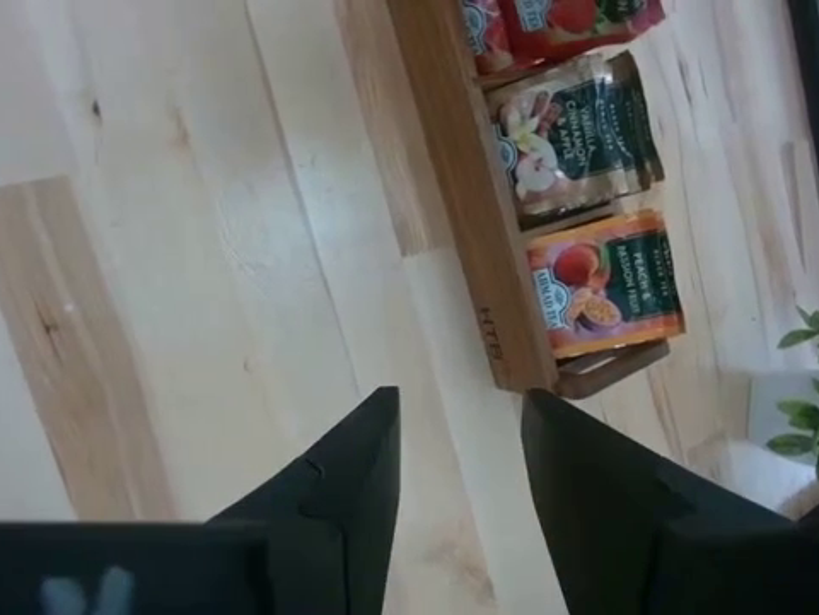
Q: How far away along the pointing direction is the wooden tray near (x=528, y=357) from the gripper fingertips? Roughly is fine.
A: The wooden tray near (x=528, y=357): 0.16m.
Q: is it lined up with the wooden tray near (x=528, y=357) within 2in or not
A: no
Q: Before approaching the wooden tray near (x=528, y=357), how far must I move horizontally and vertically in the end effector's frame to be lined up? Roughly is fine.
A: You'd move 0.05m right and 0.07m down.
